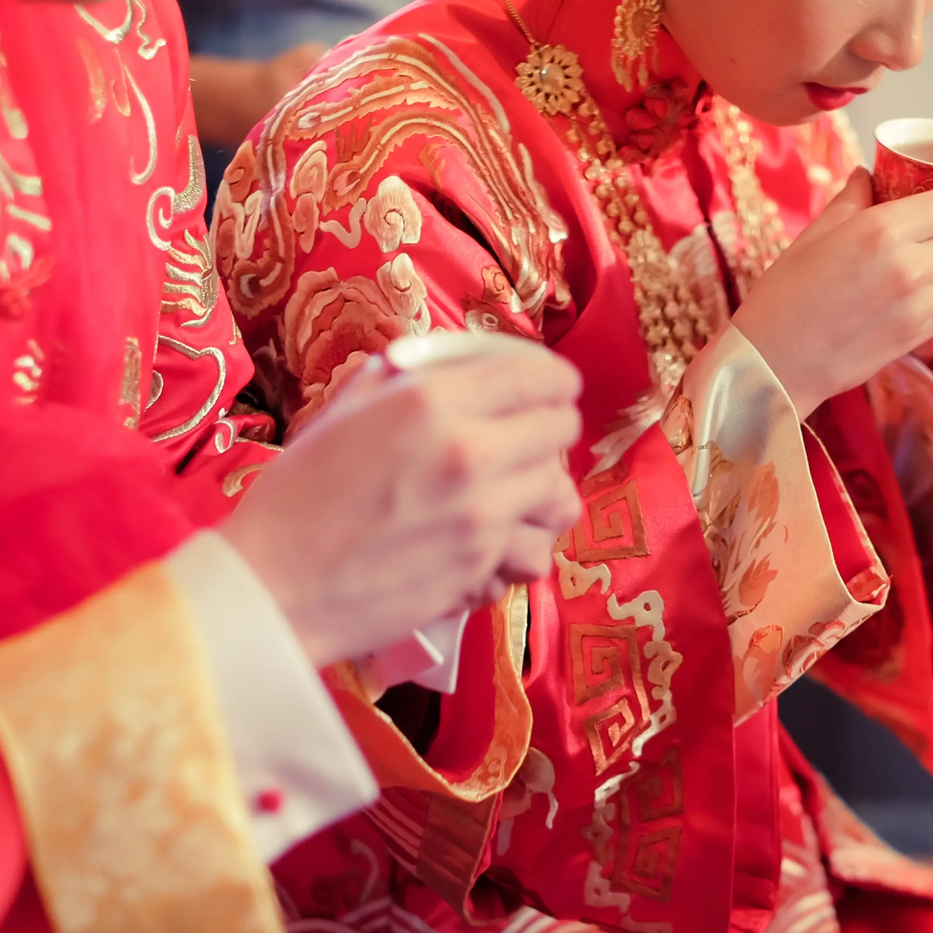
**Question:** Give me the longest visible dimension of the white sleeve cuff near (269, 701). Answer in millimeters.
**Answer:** 111 mm

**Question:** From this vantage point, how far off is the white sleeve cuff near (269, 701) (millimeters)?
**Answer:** 727 mm

